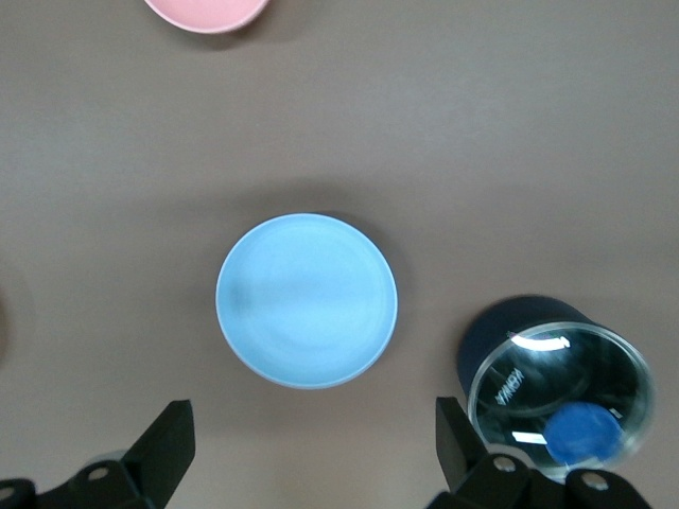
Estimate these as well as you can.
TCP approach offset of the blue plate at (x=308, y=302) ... 31.3cm
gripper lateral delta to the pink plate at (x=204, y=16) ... left 12.2cm
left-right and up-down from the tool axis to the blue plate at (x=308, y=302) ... left 2.6cm; down 3.1cm
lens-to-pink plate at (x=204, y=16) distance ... 40.0cm
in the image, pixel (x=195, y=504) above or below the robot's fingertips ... below
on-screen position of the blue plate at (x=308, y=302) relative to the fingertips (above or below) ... above
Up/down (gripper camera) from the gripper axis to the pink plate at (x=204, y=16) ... up
